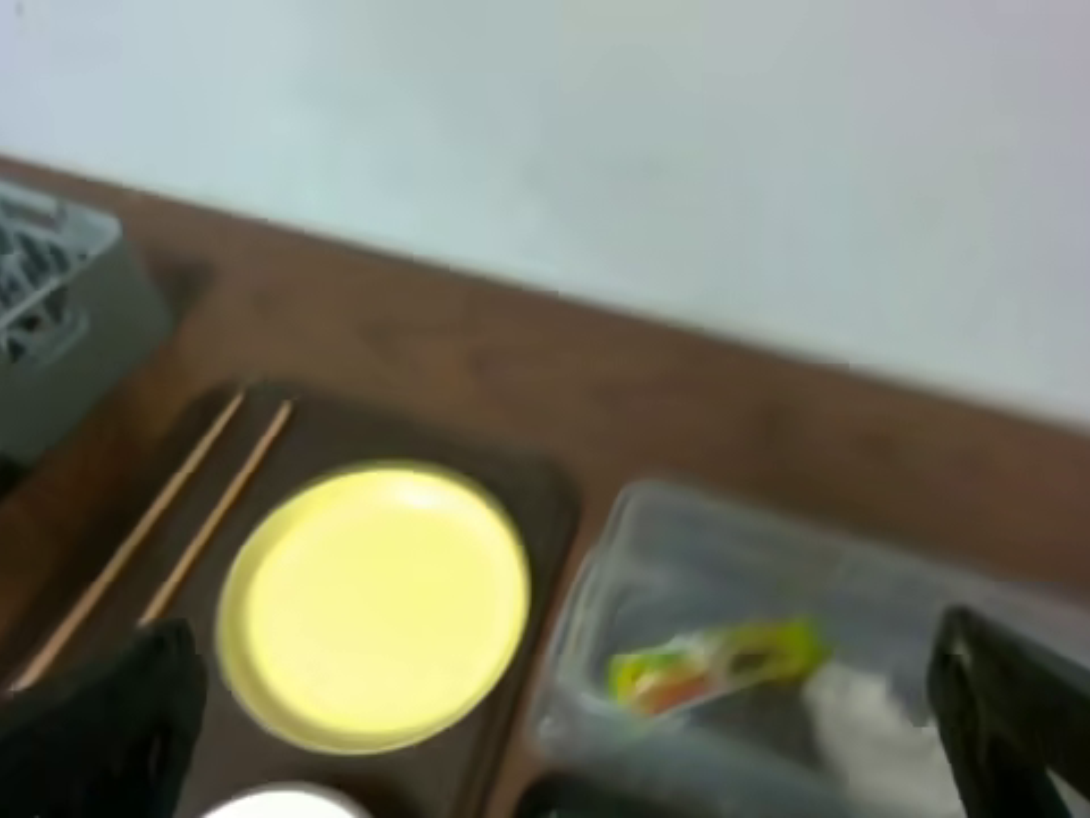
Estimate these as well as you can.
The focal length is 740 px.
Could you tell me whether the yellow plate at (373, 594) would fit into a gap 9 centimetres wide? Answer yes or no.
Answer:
no
